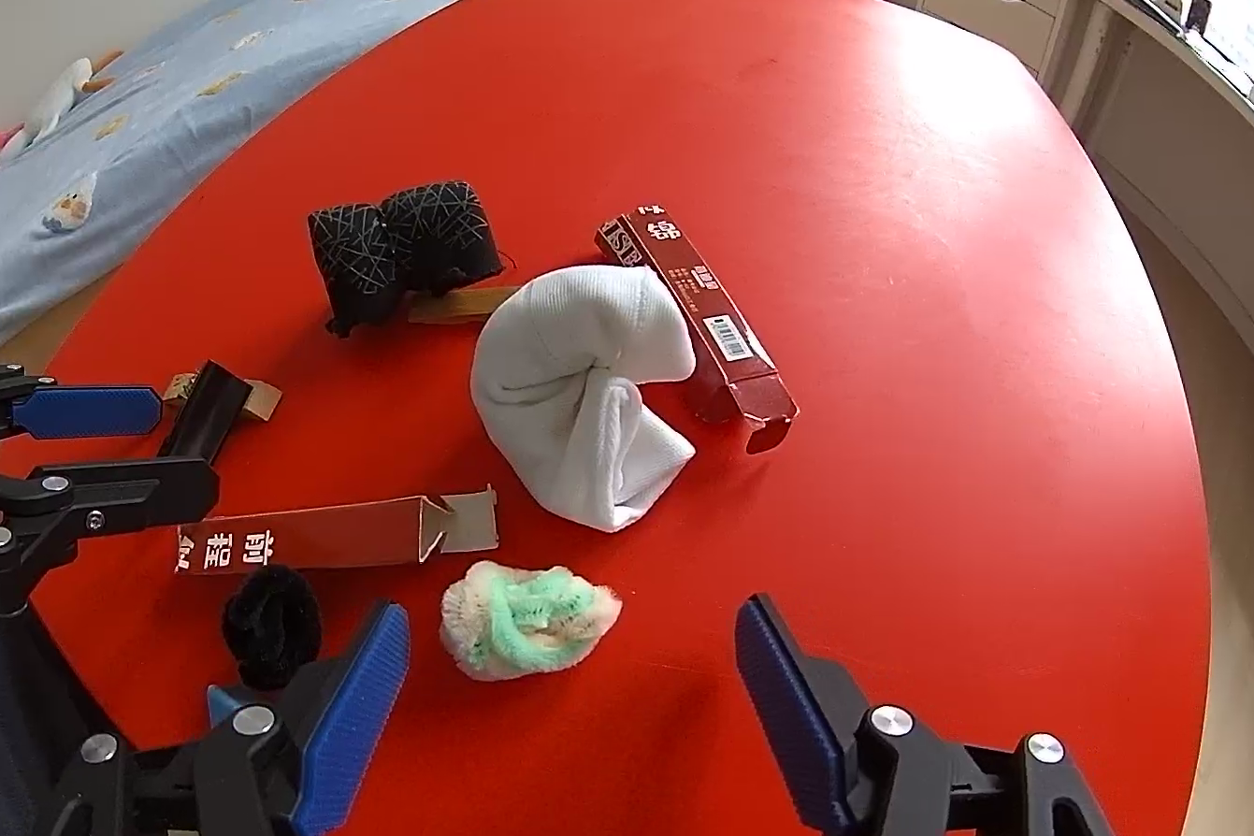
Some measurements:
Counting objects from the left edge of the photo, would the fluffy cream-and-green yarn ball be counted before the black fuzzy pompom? No.
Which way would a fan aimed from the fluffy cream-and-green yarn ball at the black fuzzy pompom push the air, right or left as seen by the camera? Left.
